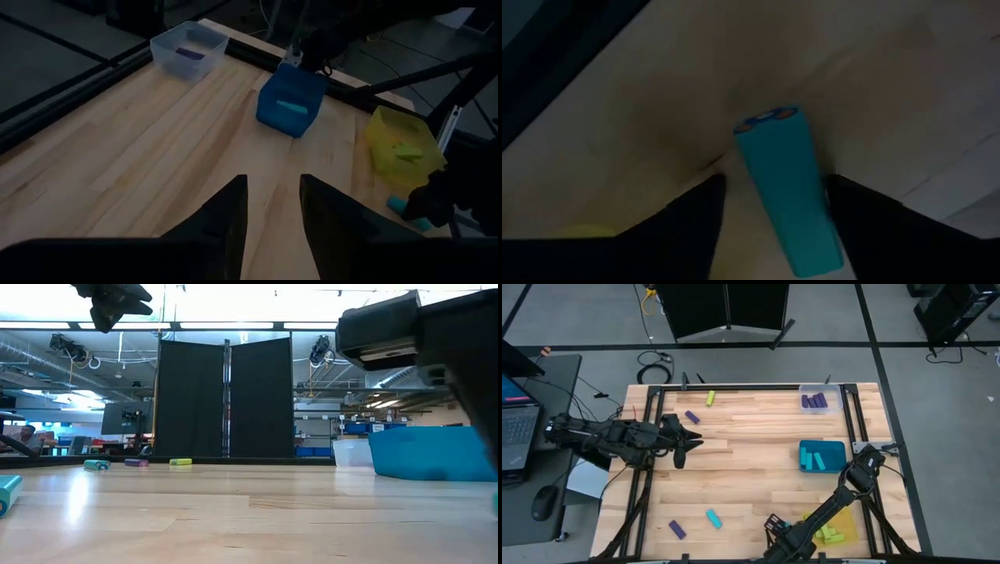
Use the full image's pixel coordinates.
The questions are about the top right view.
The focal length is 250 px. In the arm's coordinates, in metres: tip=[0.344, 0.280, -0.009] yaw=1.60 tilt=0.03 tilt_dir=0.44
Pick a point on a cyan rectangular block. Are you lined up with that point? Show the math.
Cyan rectangular block: pixel (789, 191)
Going straight down, the gripper lands at: (778, 184)
Gap right in the image ≈ 0.001 m
Gap up in the image ≈ 0.010 m (measured in the arm's xy plane; from this camera angle, the point appears below the landing spot)
Image right, in the arm's axes = (cos(yaw), sin(yaw)) = (cos(1.60), sin(1.60)) = (-0.029, 1.000)
Image up, in the arm's axes = (-sin(yaw), cos(yaw)) = (-1.000, -0.029)
Move = gap right × image right + gap up × image up = 0.001 × (-0.029, 1.000) + 0.010 × (-1.000, -0.029) = (-0.010, 0.001) m
New position = tip + move = (0.344, 0.280) + (-0.010, 0.001) = (0.334, 0.281) m
Length of the move = √((-0.010)² + 0.001²) = 0.010 m
Lined up (within 0.02 m)? 0.010 < 0.02, so yes
